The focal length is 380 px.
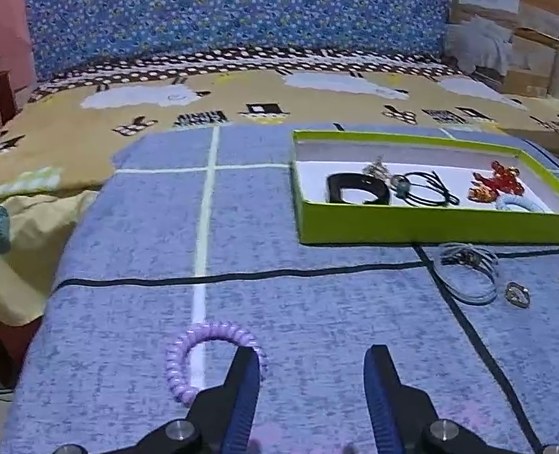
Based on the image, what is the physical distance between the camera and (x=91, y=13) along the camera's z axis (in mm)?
1128

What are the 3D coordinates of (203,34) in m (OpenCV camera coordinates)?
(-0.293, -0.718, 1.281)

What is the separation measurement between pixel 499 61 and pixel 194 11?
44.58 inches

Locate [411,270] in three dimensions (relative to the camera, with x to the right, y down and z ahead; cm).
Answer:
(9.1, 2.9, 25.2)

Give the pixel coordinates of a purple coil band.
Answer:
(216, 359)

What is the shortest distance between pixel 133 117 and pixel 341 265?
0.659 metres

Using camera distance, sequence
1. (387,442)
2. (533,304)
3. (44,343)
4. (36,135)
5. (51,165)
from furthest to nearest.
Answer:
1. (36,135)
2. (51,165)
3. (533,304)
4. (44,343)
5. (387,442)

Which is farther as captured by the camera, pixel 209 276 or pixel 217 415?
pixel 209 276

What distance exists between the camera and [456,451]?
0.202ft

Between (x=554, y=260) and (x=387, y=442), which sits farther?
(x=554, y=260)

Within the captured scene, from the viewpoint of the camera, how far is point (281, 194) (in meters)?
0.338

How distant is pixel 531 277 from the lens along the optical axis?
0.244 meters

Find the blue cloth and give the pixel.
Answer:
(316, 316)

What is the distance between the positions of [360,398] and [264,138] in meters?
0.343

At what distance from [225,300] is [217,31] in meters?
1.332

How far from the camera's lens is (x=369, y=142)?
39.1 cm

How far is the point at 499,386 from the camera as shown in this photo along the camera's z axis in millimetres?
167

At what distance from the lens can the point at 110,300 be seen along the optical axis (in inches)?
8.66

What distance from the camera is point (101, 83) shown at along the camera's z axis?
1041mm
